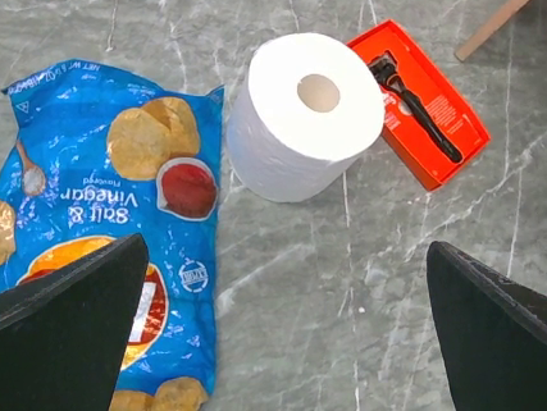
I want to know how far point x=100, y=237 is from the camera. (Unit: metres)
0.366 metres

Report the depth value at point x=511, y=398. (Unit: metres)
0.087 metres

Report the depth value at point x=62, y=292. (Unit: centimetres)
10.3 centimetres

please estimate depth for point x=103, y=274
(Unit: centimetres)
12.3 centimetres

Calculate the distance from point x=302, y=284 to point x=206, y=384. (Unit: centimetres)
11.8 centimetres

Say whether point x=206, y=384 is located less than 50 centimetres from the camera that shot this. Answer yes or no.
yes

